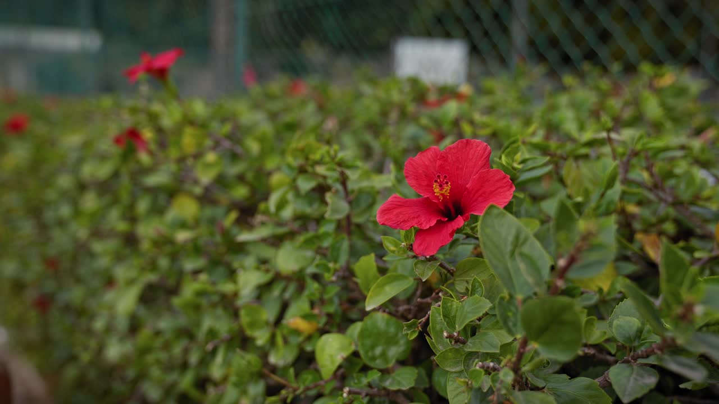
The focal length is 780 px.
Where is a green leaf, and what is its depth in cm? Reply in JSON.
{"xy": [513, 253], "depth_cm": 53.8}
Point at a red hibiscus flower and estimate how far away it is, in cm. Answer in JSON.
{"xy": [446, 193], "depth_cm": 62.9}
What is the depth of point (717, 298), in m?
0.499
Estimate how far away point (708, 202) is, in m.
0.825
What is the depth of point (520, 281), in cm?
53.1
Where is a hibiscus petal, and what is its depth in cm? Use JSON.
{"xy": [408, 212], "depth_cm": 62.1}
